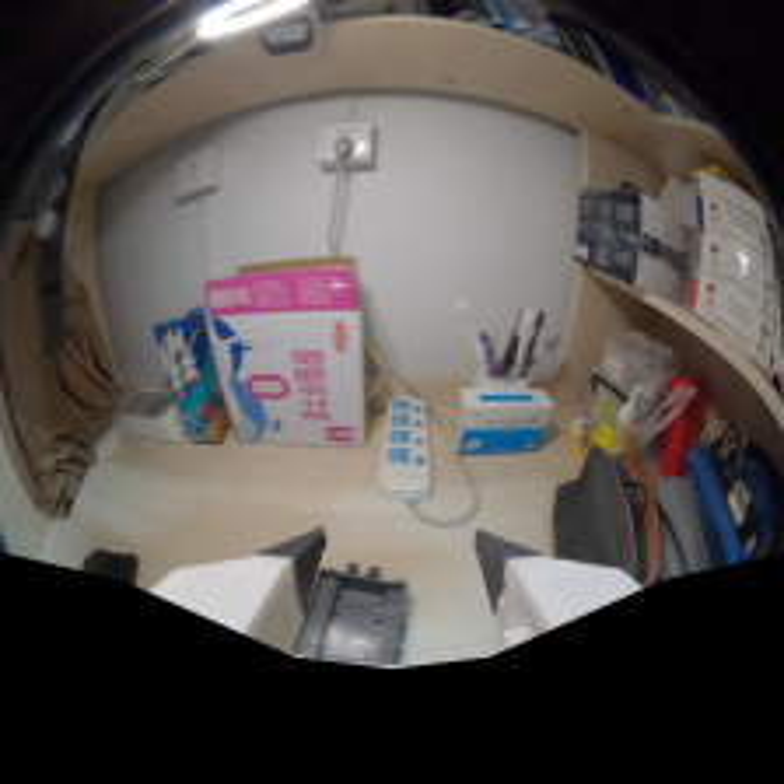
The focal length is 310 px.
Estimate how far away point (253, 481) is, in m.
0.413
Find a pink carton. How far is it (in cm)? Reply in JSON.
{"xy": [288, 358], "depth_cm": 39.7}
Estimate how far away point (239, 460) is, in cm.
44.8
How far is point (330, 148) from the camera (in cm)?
36.3
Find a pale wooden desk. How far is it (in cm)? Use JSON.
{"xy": [211, 509], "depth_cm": 35.9}
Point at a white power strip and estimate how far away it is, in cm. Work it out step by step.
Position in the image: (407, 446)
Edges: (383, 448), (428, 448)
Size in pixels = 428 − 383 = 45 px
Physical size ≈ 6.7 cm
Depth = focal length × physical size / size in pixels = 310 × 6.7 / 45 = 46.2 cm
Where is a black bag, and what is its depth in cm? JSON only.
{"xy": [603, 509], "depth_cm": 25.1}
